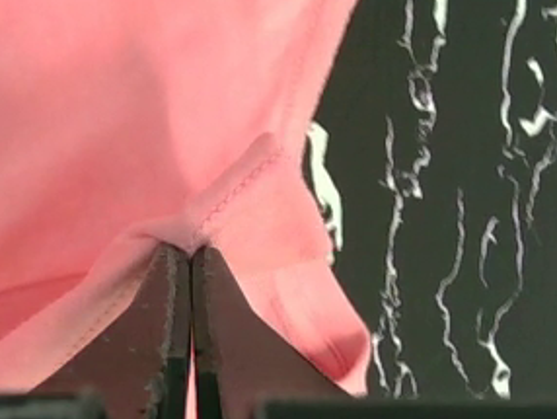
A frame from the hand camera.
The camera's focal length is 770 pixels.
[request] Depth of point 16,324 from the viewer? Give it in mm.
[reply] 186 millimeters
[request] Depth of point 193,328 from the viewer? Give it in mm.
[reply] 103 millimeters
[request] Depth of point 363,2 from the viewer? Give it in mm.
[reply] 246 millimeters
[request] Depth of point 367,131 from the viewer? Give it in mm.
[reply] 259 millimeters
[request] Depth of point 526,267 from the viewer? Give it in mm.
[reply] 329 millimeters
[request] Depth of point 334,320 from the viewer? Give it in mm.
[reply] 253 millimeters
